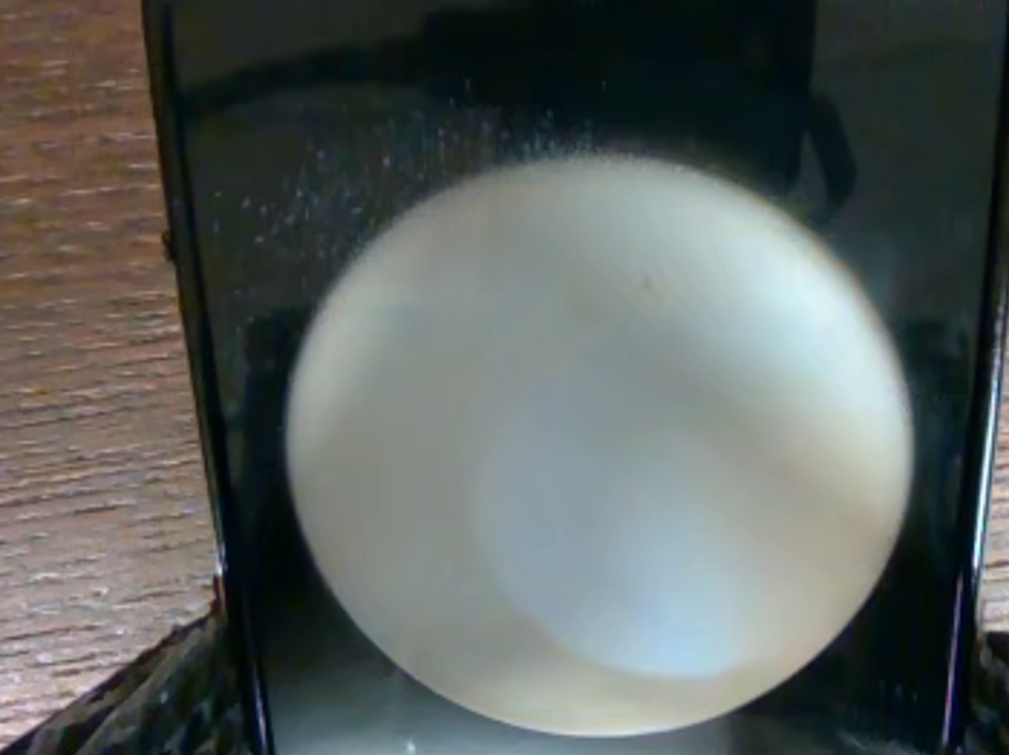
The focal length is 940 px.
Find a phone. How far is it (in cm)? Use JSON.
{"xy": [759, 38], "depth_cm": 7.4}
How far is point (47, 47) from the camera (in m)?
0.084
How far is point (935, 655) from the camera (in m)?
0.088
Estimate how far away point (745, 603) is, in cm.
8.4
